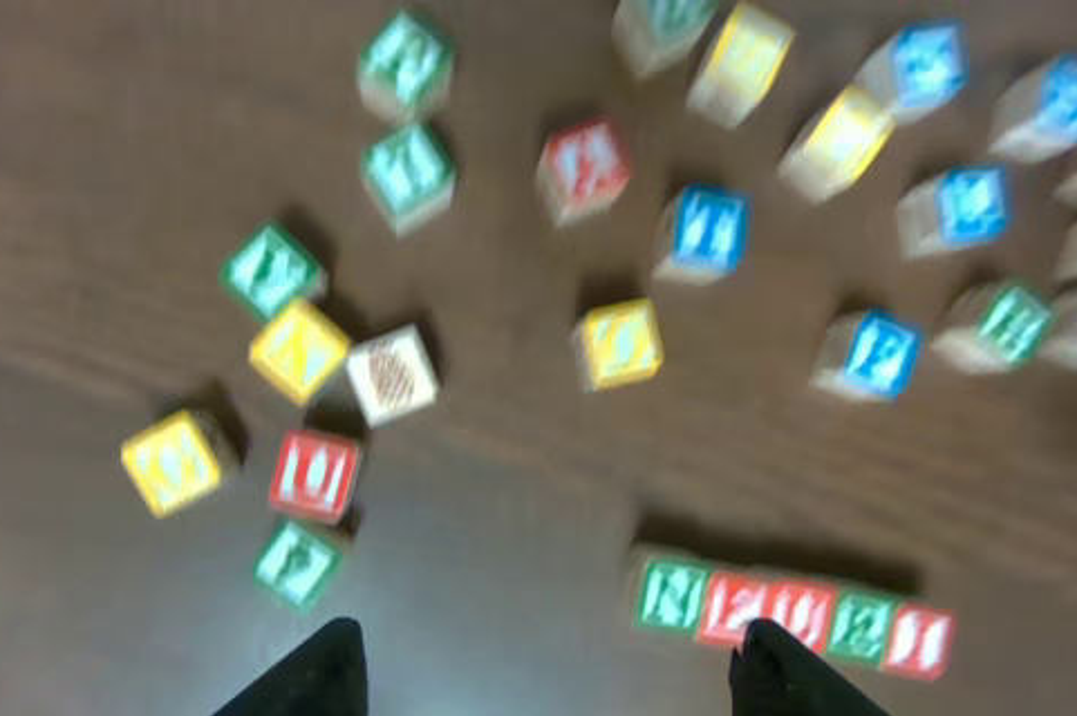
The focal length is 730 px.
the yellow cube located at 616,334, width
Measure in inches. about 1.4 inches
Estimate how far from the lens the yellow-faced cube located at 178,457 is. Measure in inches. about 11.5 inches
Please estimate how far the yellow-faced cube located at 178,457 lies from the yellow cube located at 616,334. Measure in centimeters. about 18.9 centimeters
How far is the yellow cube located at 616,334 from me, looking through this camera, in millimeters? about 317 millimeters
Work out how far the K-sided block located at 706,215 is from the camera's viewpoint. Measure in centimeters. about 32.2 centimeters
